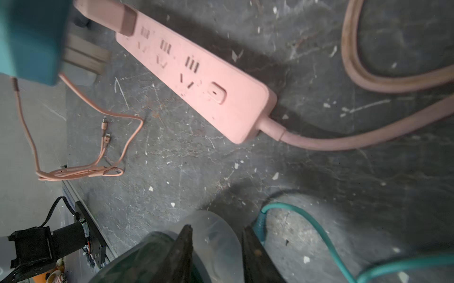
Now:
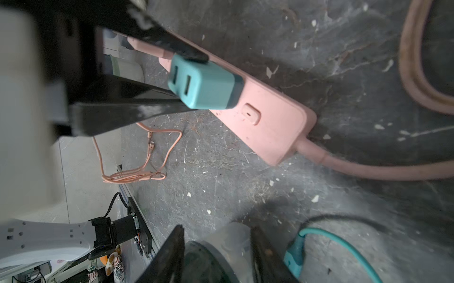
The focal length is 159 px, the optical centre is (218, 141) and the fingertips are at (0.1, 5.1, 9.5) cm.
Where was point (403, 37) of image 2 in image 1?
[344, 25]
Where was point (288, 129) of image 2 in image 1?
[251, 107]
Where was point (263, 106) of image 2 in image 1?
[228, 84]
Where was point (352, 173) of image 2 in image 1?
[306, 146]
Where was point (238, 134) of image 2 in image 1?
[204, 114]
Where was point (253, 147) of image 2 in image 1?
[219, 127]
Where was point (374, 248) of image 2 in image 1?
[322, 214]
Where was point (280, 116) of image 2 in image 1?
[244, 94]
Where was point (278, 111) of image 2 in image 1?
[242, 89]
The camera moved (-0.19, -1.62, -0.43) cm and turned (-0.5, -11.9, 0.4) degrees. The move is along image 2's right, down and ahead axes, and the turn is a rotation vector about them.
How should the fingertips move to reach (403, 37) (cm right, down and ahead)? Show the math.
In image 1: (344, 25)
Lens distortion: small
Without the rotation = (344, 25) rotated by (0.5, 11.9, -0.4) degrees = (410, -5)
Shift in y = -5 − 37 = -42 px
Pixels from centre = -5 − 141 = -146 px
Depth = (focal length × move down − pixels from centre × move ahead) ÷ shift = (159 × (-1.62) − (-146) × (-0.43)) ÷ (-42) = (-257.58 − 62.78) ÷ (-42) = -320.36 ÷ (-42) = 7.6 cm
Right of the camera ≈ 8.9 cm
Down from the camera ≈ -4.7 cm
Offset = (right, down, depth) − fingertips = (8.9, -4.7, 7.6) − (0.1, 5.1, 9.5) = (8.8, -9.8, -1.9) cm
Between the fingers? no
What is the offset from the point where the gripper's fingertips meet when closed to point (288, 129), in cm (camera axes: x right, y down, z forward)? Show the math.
In image 1: (251, 107)
Lens distortion: small
Without the rotation = (251, 107) rotated by (0.5, 11.9, -0.4) degrees = (287, 103)
Shift in y = 103 − 129 = -26 px
Pixels from centre = 103 − 141 = -38 px
Depth = (focal length × move down − pixels from centre × move ahead) ÷ shift = (159 × (-1.62) − (-38) × (-0.43)) ÷ (-26) = (-257.58 − 16.34) ÷ (-26) = -273.92 ÷ (-26) = 10.5 cm
Right of the camera = (x − centre x) × depth ÷ focal length = (288 − 218) × 10.5 ÷ 159 = 4.6 cm
Down from the camera = (y − centre y) × depth ÷ focal length = (129 − 141) × 10.5 ÷ 159 = -0.8 cm
Offset = (right, down, depth) − fingertips = (4.6, -0.8, 10.5) − (0.1, 5.1, 9.5) = (4.5, -5.9, 1.0) cm
Between the fingers? no
